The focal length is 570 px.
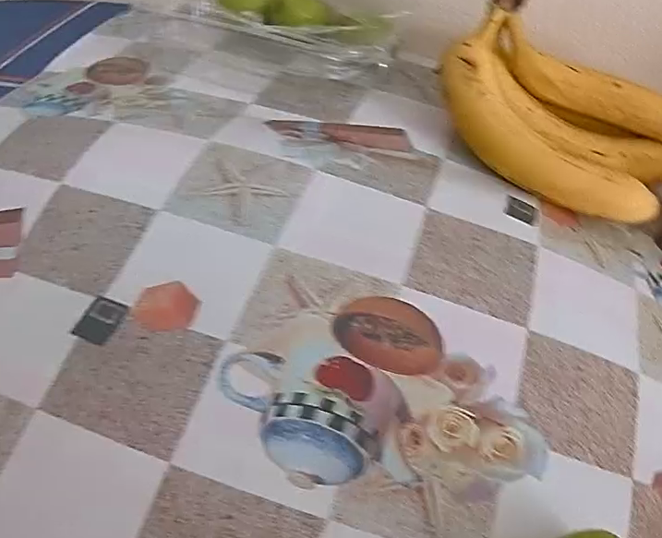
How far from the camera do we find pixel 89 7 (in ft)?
1.58

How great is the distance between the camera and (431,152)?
14.37 inches

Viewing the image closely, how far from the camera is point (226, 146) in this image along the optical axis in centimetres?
33.4

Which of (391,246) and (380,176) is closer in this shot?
(391,246)

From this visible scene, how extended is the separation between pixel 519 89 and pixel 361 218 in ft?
0.53

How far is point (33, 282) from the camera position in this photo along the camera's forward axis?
259mm

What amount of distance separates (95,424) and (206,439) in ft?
0.16

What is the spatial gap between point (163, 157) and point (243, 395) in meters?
0.16

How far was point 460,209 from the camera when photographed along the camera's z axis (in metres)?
0.32

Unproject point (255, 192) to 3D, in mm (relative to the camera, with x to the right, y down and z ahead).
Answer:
(-41, -43, 311)

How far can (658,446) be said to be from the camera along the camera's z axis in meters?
0.24

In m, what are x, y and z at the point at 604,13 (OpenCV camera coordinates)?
(0.205, -0.214, 0.380)

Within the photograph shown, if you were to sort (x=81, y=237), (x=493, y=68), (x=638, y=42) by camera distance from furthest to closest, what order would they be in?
(x=638, y=42) → (x=493, y=68) → (x=81, y=237)

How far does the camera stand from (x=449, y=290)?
28.3 centimetres

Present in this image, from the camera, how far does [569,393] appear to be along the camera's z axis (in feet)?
0.83

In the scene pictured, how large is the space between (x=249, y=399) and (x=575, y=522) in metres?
0.15

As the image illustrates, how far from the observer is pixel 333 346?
25.4 centimetres

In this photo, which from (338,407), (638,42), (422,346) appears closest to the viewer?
(338,407)

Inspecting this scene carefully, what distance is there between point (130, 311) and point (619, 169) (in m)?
0.31

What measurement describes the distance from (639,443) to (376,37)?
0.942ft

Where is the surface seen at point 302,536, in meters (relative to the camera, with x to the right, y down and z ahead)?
(-0.012, 0.100, 0.196)

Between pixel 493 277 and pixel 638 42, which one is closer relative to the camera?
pixel 493 277

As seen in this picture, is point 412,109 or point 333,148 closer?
point 333,148
